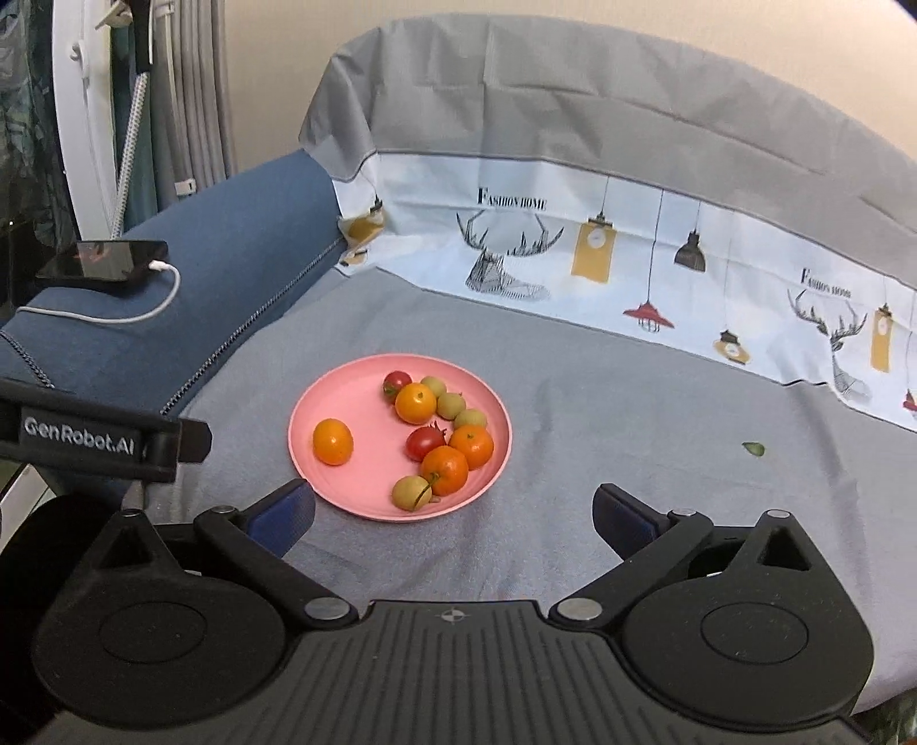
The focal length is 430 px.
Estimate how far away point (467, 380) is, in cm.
43.5
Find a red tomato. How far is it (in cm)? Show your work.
Pixel: (426, 443)
Opposite edges: (406, 454), (440, 429)
Apparent size = sqrt((440 - 406)**2 + (454 - 429)**2) = 42 px
True size ~ 3.7 cm
Depth = focal length * true size / apparent size = 430 * 3.7 / 42 = 37.9 cm
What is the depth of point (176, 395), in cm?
36.1
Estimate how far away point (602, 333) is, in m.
0.550
